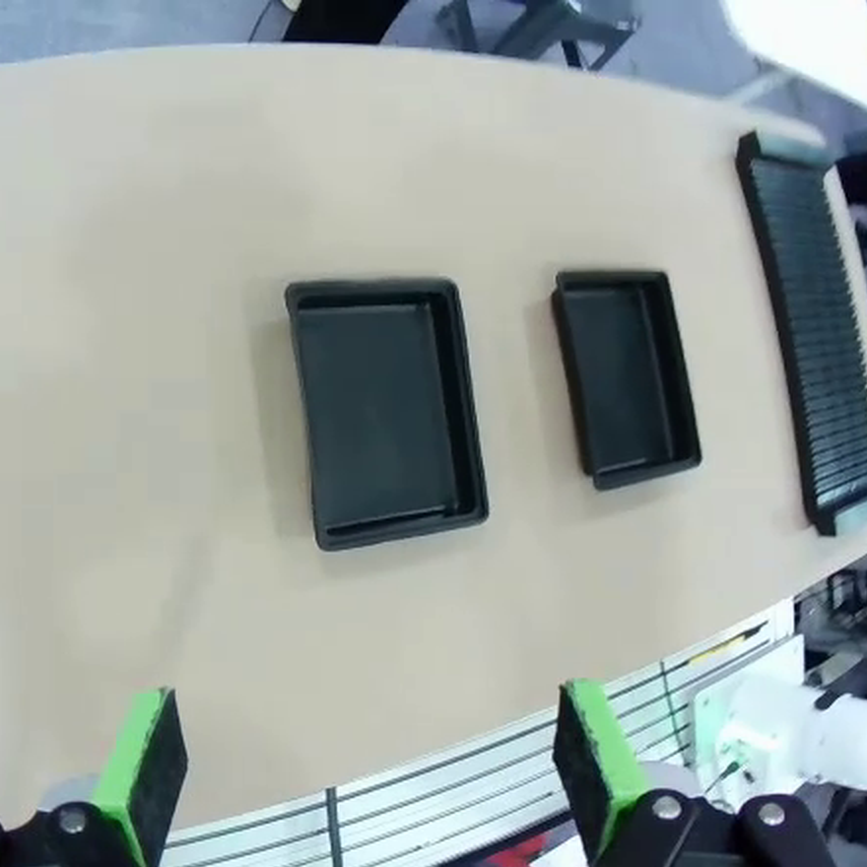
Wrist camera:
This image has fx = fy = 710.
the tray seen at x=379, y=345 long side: 0.189 metres.
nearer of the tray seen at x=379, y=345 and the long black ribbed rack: The tray.
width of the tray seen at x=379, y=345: 0.127 metres.
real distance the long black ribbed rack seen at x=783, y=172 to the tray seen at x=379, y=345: 0.597 metres.
